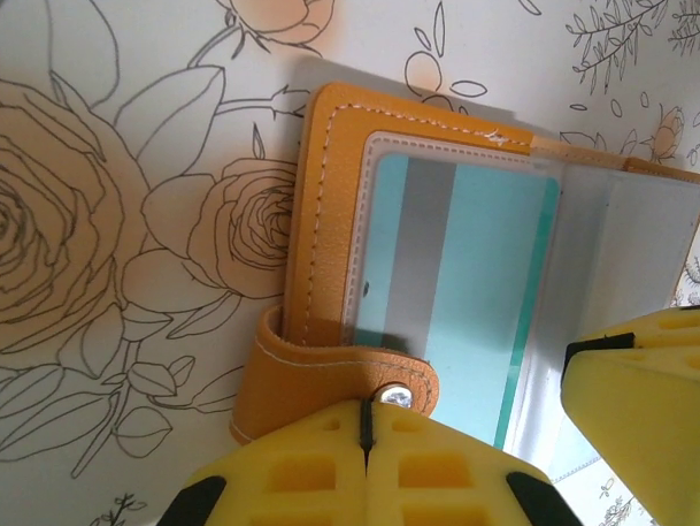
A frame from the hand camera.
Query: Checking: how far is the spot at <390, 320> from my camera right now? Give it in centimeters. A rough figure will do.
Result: 9 centimeters.
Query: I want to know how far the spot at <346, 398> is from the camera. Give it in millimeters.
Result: 87 millimeters.
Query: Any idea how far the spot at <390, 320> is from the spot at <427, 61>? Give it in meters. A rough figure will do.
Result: 0.05 meters.
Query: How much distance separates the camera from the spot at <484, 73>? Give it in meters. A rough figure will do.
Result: 0.10 meters.
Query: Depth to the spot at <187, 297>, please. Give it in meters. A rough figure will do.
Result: 0.08 meters.
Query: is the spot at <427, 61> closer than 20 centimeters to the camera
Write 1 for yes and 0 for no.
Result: 1
